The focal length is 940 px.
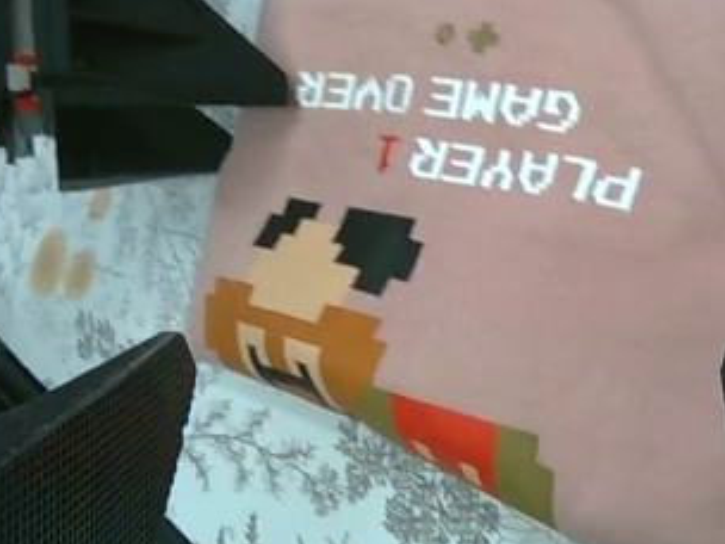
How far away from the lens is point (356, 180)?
0.324m

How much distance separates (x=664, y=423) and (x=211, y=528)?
224mm

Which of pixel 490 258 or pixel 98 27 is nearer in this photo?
pixel 490 258

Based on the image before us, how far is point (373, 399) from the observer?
0.922 ft

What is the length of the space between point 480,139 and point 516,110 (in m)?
0.015

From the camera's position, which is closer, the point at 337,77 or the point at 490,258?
the point at 490,258

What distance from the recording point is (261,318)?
331mm

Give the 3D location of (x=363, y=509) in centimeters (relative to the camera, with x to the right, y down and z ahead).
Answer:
(0.1, 8.2, 33.1)

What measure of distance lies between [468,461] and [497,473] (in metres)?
0.011

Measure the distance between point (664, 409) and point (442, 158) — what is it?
114 mm

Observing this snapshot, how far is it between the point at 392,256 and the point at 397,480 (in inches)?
3.11

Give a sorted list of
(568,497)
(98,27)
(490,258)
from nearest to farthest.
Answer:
(568,497) → (490,258) → (98,27)

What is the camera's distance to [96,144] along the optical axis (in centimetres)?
40.3

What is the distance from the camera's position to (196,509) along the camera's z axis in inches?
15.74

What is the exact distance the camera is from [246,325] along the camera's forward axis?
1.109 feet

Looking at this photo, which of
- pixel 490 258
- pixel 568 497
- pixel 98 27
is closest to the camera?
pixel 568 497

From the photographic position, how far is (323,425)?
354 millimetres

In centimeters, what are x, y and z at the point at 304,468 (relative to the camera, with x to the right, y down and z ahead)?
(-2.1, 7.3, 35.7)

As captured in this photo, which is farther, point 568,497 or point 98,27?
point 98,27

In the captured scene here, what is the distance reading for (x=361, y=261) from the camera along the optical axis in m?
0.308

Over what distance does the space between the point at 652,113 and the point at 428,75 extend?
0.271 ft

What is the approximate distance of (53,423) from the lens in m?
0.109

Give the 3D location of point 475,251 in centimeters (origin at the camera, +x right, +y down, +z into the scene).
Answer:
(3.4, -0.6, 28.0)
